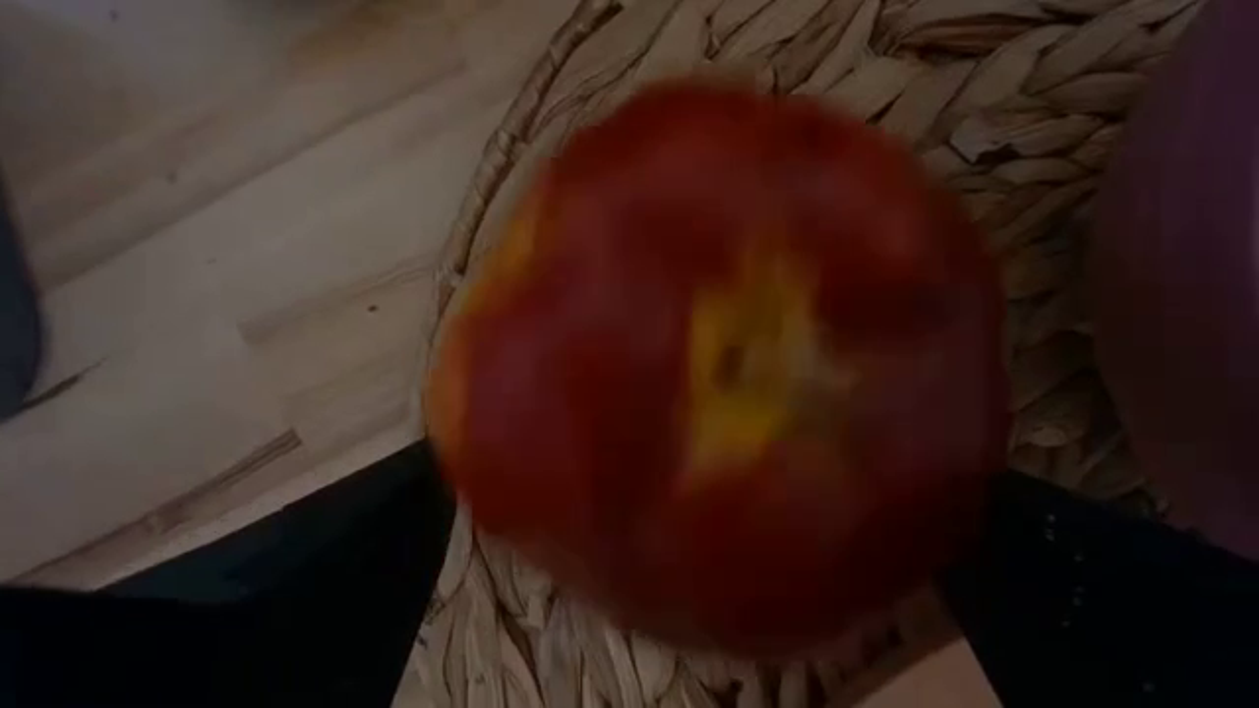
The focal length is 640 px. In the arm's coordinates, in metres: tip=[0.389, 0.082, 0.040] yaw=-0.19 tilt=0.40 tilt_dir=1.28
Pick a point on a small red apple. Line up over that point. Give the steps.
Small red apple: at (728, 354)
Where the gripper would land: (692, 470)
Gap right in the picture ≈ -0.002 m
Gap up in the picture ≈ 0.017 m
Picture right, in the arm's axes = (cos(yaw), sin(yaw)) = (cos(-0.19), sin(-0.19)) = (0.982, -0.189)
Picture up, in the arm's axes = (-sin(yaw), cos(yaw)) = (0.189, 0.982)
Move = gap right × picture right + gap up × picture up = -0.002 × (0.982, -0.189) + 0.017 × (0.189, 0.982) = (0.001, 0.017) m
Goal = tip + move = (0.389, 0.082) + (0.001, 0.017) = (0.390, 0.099) m
Distance to move = √(0.001² + 0.017²) = 0.017 m
Lined up already (within 0.02 m)? 0.017 < 0.02, so yes
